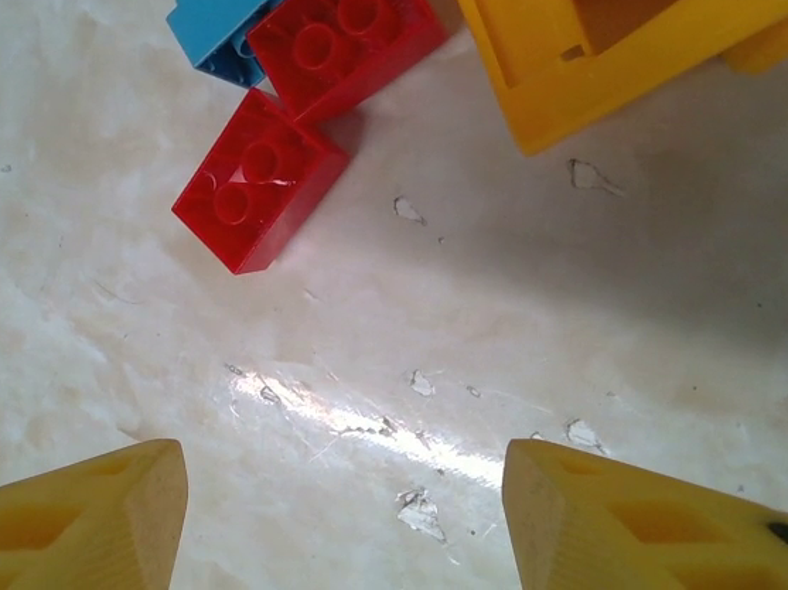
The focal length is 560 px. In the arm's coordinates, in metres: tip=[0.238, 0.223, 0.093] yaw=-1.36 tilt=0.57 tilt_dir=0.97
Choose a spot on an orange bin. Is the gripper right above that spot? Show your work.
Orange bin: pixel (525, 38)
Spot straight below the gripper: (454, 360)
Gap right in the picture ≈ 0.024 m
Gap up in the picture ≈ 0.081 m
Picture right, in the arm's axes = (cos(yaw), sin(yaw)) = (cos(-1.36), sin(-1.36)) = (0.209, -0.978)
Picture up, in the arm's axes = (-sin(yaw), cos(yaw)) = (0.978, 0.209)
Move = gap right × picture right + gap up × picture up = 0.024 × (0.209, -0.978) + 0.081 × (0.978, 0.209) = (0.084, -0.007) m
New position = tip + move = (0.238, 0.223) + (0.084, -0.007) = (0.322, 0.216) m
Distance to move = √(0.084² + (-0.007)²) = 0.084 m
Lined up (within 0.02 m)? 0.084 ≥ 0.02, so no
